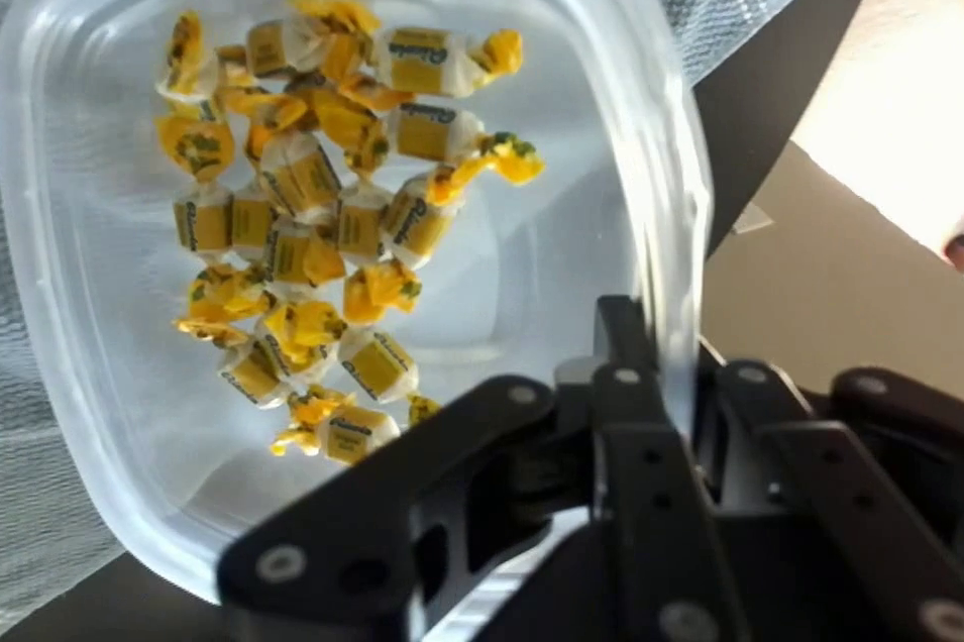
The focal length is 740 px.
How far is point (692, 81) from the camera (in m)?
0.394
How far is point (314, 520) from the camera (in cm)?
9.3
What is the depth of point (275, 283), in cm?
20.4
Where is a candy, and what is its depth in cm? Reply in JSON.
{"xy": [430, 63], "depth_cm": 18.3}
